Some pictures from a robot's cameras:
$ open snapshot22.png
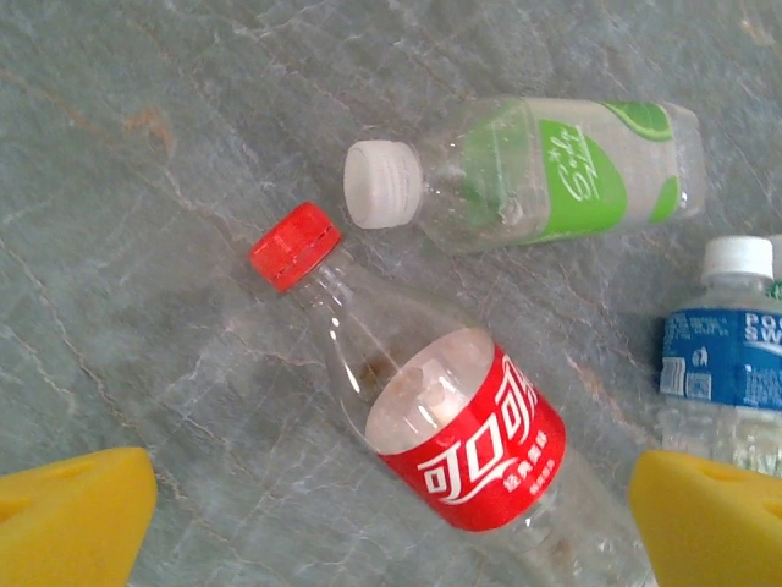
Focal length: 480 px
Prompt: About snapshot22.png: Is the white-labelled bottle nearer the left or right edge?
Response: right

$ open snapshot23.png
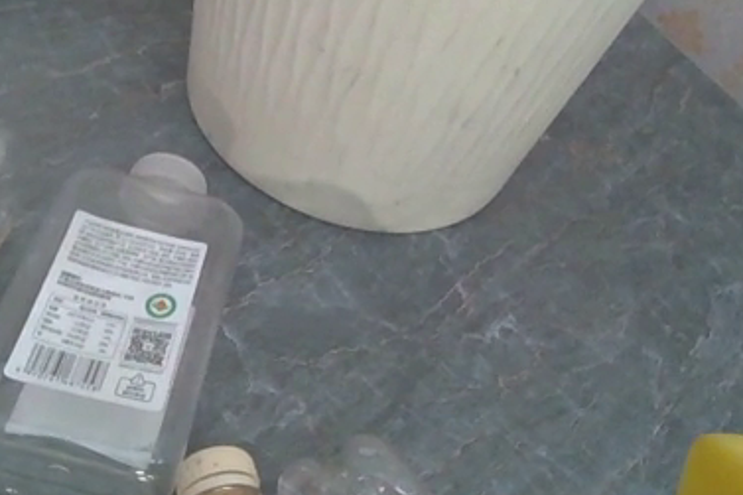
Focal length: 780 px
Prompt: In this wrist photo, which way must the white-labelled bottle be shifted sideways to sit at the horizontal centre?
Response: right

